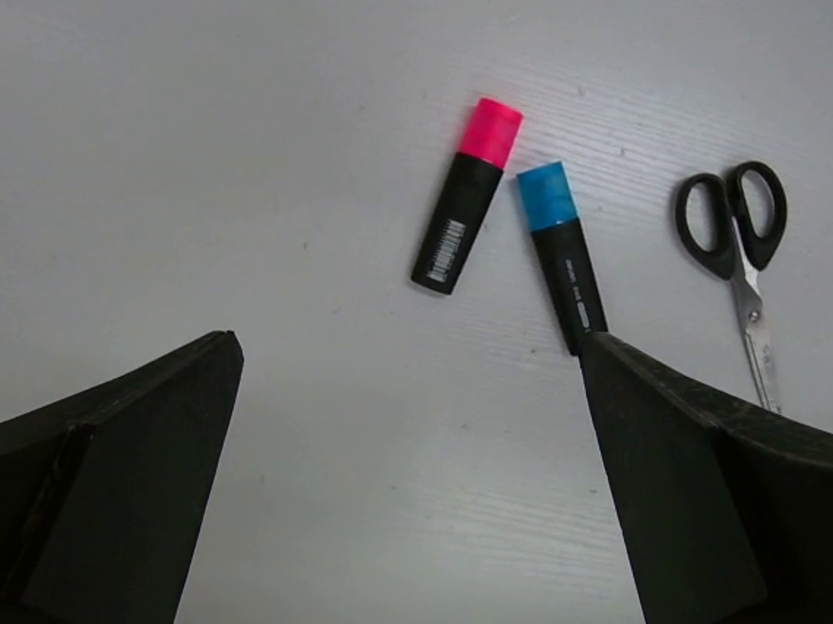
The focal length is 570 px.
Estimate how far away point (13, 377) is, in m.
0.294
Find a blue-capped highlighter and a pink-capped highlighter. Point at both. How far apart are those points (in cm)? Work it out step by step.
Blue-capped highlighter: pixel (556, 228), depth ≈ 30.1 cm
Pink-capped highlighter: pixel (475, 174), depth ≈ 29.8 cm
Gap in the image plane ≈ 5.1 cm
Depth gap = 30.1 − 29.8 = 0.3 cm
Total distance = √(gap in the image plane² + depth gap²) = √(5.1² + 0.3²) = 5.1 cm
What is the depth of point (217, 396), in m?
0.134
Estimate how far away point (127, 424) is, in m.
0.095
